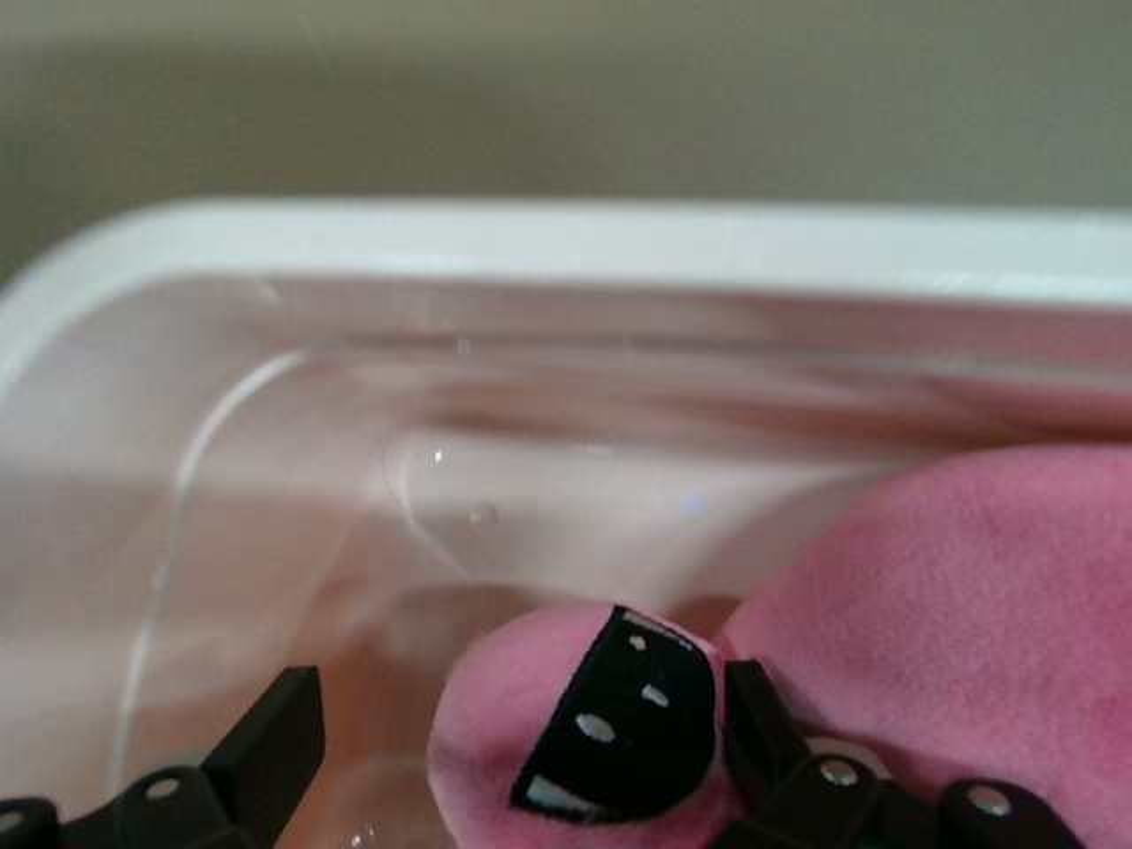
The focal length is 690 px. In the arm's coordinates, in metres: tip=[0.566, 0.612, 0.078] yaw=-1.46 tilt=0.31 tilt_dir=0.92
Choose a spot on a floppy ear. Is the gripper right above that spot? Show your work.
Floppy ear: pixel (575, 738)
Going straight down, the gripper lands at: (525, 676)
Offset right in the image ≈ 0.016 m
Offset up in the image ≈ -0.007 m
Image right, in the arm's axes = (cos(yaw), sin(yaw)) = (cos(-1.46), sin(-1.46)) = (0.111, -0.994)
Image up, in the arm's axes = (-sin(yaw), cos(yaw)) = (0.994, 0.111)
Move = offset right · image right + offset up · image up = 0.016 · (0.111, -0.994) + (-0.007) · (0.994, 0.111) = (-0.005, -0.017) m
Goal = tip + move = (0.566, 0.612) + (-0.005, -0.017) = (0.561, 0.595) m
Length of the move = √((-0.005)² + (-0.017)²) = 0.018 m
Lined up (within 0.02 m)? 0.018 < 0.02, so yes
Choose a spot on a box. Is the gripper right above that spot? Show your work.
Box: pixel (340, 434)
Going straight down, the gripper lands at: (525, 676)
Offset right in the image ≈ -0.062 m
Offset up in the image ≈ 0.062 m
Image right, in the arm's axes = (cos(yaw), sin(yaw)) = (cos(-1.46), sin(-1.46)) = (0.111, -0.994)
Image up, in the arm's axes = (-sin(yaw), cos(yaw)) = (0.994, 0.111)
Move = offset right · image right + offset up · image up = -0.062 · (0.111, -0.994) + 0.062 · (0.994, 0.111) = (0.055, 0.069) m
Goal = tip + move = (0.566, 0.612) + (0.055, 0.069) = (0.621, 0.681) m
Length of the move = √(0.055² + 0.069²) = 0.088 m
Lined up (within 0.02 m)? 0.088 ≥ 0.02, so no
